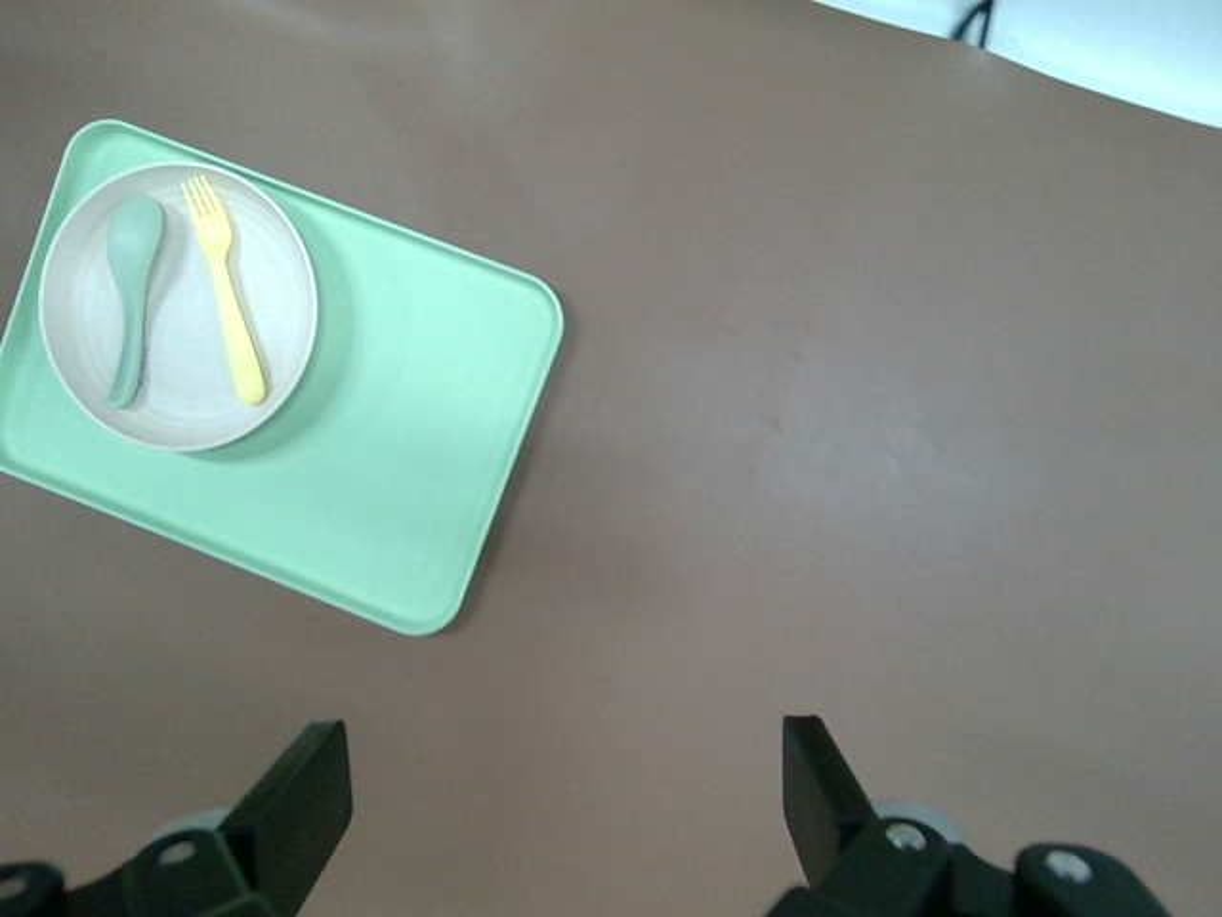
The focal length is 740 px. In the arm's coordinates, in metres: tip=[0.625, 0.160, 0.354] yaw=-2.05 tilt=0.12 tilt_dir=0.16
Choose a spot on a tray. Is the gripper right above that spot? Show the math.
Tray: at (421, 440)
Going straight down, the gripper lands at: (632, 536)
Gap right in the picture ≈ -0.148 m
Gap up in the picture ≈ 0.068 m
Picture right, in the arm's axes = (cos(yaw), sin(yaw)) = (cos(-2.05), sin(-2.05)) = (-0.461, -0.887)
Picture up, in the arm's axes = (-sin(yaw), cos(yaw)) = (0.887, -0.461)
Move = gap right × picture right + gap up × picture up = -0.148 × (-0.461, -0.887) + 0.068 × (0.887, -0.461) = (0.129, 0.100) m
Goal = tip + move = (0.625, 0.160) + (0.129, 0.100) = (0.754, 0.260) m
Distance to move = √(0.129² + 0.100²) = 0.163 m
Lined up (within 0.02 m)? 0.163 ≥ 0.02, so no
